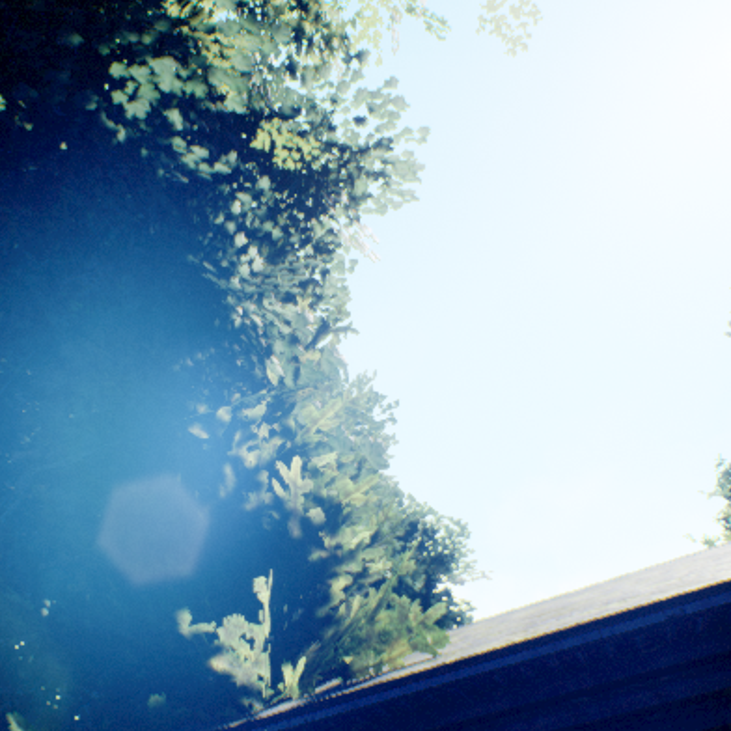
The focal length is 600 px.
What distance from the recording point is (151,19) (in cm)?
649

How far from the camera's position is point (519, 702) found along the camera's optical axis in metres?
5.37

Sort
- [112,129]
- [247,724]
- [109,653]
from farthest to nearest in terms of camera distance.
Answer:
[112,129] > [109,653] > [247,724]

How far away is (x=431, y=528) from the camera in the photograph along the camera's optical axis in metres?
23.2

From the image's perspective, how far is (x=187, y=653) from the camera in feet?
23.0

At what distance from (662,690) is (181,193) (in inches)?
308

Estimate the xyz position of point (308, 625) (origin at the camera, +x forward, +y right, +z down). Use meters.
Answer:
(7.37, -0.76, 3.37)

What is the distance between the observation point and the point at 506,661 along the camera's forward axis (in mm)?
4500

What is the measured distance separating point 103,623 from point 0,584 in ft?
13.1

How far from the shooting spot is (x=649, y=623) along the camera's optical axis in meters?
4.35

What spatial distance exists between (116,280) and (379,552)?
16.7 ft

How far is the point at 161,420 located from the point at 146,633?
2922mm

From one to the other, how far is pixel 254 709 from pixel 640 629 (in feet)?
12.3

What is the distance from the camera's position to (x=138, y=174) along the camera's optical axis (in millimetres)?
8244

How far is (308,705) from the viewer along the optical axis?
15.4ft

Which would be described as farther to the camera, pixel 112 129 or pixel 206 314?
pixel 206 314

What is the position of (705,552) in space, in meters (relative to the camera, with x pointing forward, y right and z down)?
(9.41, 4.98, 2.84)

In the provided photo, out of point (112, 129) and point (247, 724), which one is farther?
point (112, 129)

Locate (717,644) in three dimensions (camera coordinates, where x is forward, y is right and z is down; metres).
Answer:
(5.19, 2.88, 2.35)

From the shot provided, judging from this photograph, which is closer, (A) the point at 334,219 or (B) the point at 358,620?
(B) the point at 358,620

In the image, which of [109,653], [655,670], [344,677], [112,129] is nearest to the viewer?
[655,670]

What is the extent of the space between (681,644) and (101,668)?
6.26m

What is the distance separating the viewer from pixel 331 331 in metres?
13.2
